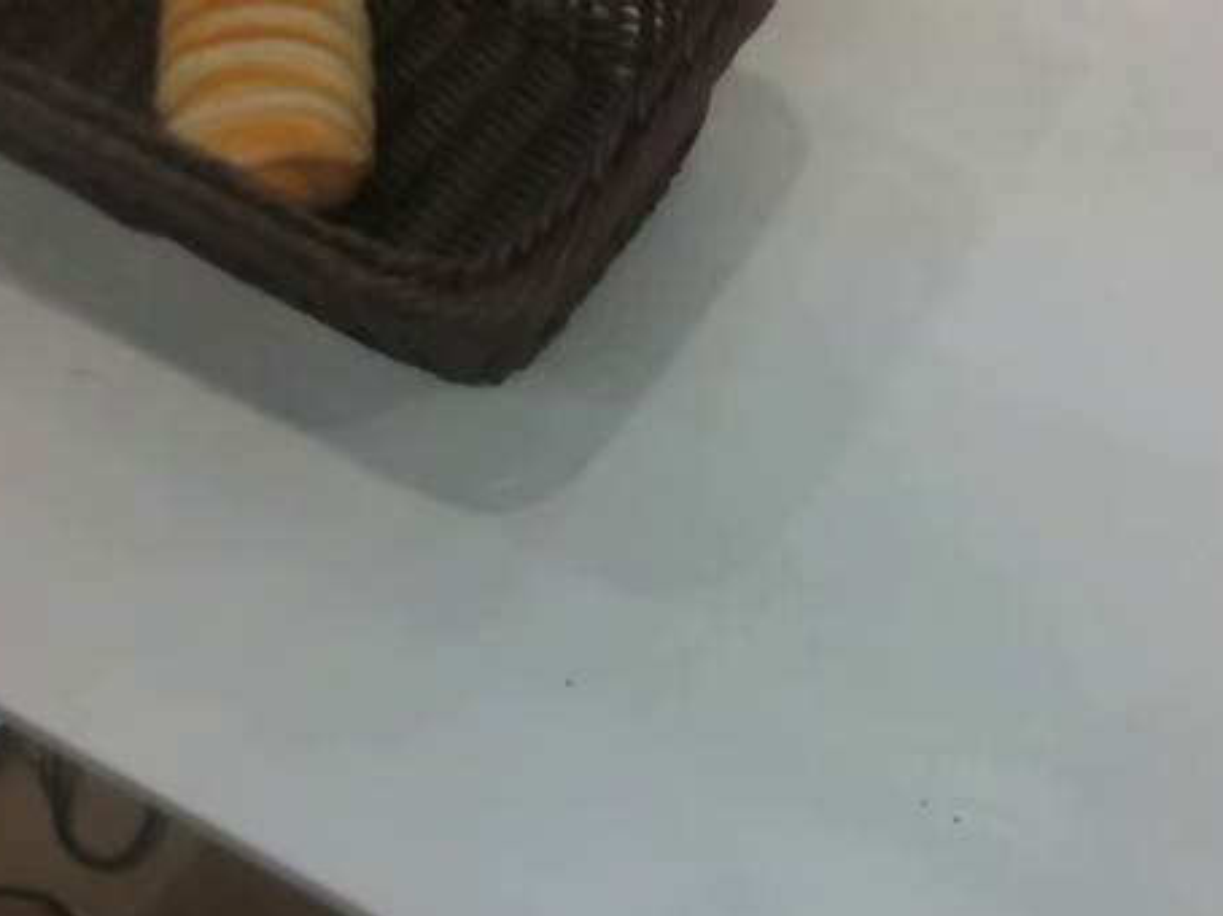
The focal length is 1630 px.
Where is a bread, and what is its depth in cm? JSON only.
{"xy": [265, 82], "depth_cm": 47.9}
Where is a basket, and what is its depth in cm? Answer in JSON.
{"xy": [534, 119], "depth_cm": 54.9}
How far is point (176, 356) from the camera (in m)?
0.513
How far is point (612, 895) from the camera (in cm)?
43.6
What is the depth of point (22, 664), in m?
0.465
